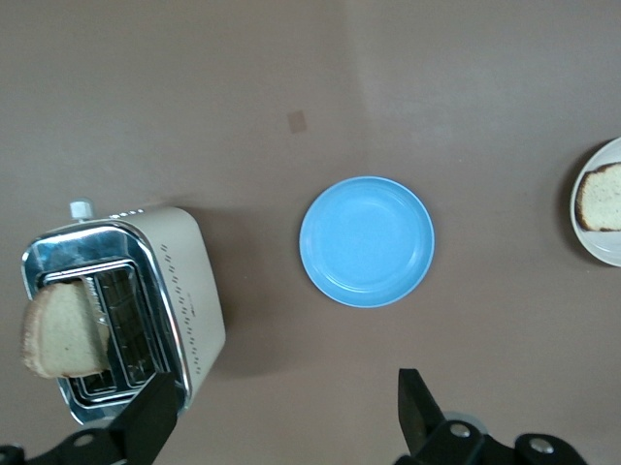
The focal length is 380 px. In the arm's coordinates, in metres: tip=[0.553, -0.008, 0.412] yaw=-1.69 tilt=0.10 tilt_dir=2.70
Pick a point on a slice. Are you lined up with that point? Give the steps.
Slice: pixel (65, 341)
Where the gripper would land: (315, 228)
Error right in the image ≈ -0.259 m
Error up in the image ≈ -0.083 m
Image right, in the arm's axes = (cos(yaw), sin(yaw)) = (cos(-1.69), sin(-1.69)) = (-0.119, -0.993)
Image up, in the arm's axes = (-sin(yaw), cos(yaw)) = (0.993, -0.119)
Move = error right × image right + error up × image up = -0.259 × (-0.119, -0.993) + (-0.083) × (0.993, -0.119) = (-0.052, 0.267) m
Target = tip + move = (0.553, -0.008) + (-0.052, 0.267) = (0.501, 0.259) m
Distance to move = √((-0.052)² + 0.267²) = 0.272 m
Lined up (within 0.02 m)? 0.272 ≥ 0.02, so no
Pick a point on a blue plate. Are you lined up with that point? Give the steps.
Blue plate: pixel (367, 241)
Where the gripper would land: (315, 228)
Error right in the image ≈ 0.078 m
Error up in the image ≈ -0.023 m
Image right, in the arm's axes = (cos(yaw), sin(yaw)) = (cos(-1.69), sin(-1.69)) = (-0.119, -0.993)
Image up, in the arm's axes = (-sin(yaw), cos(yaw)) = (0.993, -0.119)
Move = error right × image right + error up × image up = 0.078 × (-0.119, -0.993) + (-0.023) × (0.993, -0.119) = (-0.032, -0.075) m
Target = tip + move = (0.553, -0.008) + (-0.032, -0.075) = (0.521, -0.083) m
Distance to move = √((-0.032)² + (-0.075)²) = 0.082 m
Lined up (within 0.02 m)? 0.082 ≥ 0.02, so no
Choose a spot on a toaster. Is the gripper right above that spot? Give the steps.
Toaster: pixel (141, 265)
Where the gripper would land: (315, 228)
Error right in the image ≈ -0.184 m
Error up in the image ≈ -0.010 m
Image right, in the arm's axes = (cos(yaw), sin(yaw)) = (cos(-1.69), sin(-1.69)) = (-0.119, -0.993)
Image up, in the arm's axes = (-sin(yaw), cos(yaw)) = (0.993, -0.119)
Move = error right × image right + error up × image up = -0.184 × (-0.119, -0.993) + (-0.010) × (0.993, -0.119) = (0.012, 0.184) m
Target = tip + move = (0.553, -0.008) + (0.012, 0.184) = (0.565, 0.176) m
Distance to move = √(0.012² + 0.184²) = 0.184 m
Lined up (within 0.02 m)? 0.184 ≥ 0.02, so no
